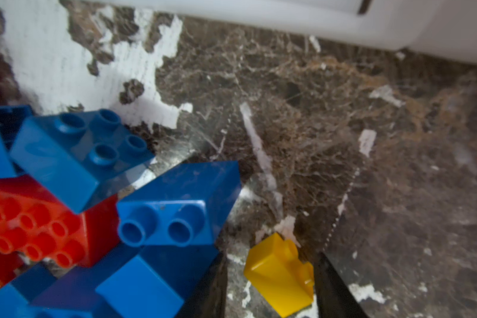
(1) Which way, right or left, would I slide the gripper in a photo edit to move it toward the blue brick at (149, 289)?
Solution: left
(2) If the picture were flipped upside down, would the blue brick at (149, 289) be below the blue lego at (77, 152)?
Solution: no
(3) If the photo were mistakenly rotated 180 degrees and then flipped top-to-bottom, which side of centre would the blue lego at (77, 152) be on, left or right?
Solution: right
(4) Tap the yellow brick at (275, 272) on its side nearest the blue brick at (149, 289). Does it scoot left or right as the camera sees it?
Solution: right
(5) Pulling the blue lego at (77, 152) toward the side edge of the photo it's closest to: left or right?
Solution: left
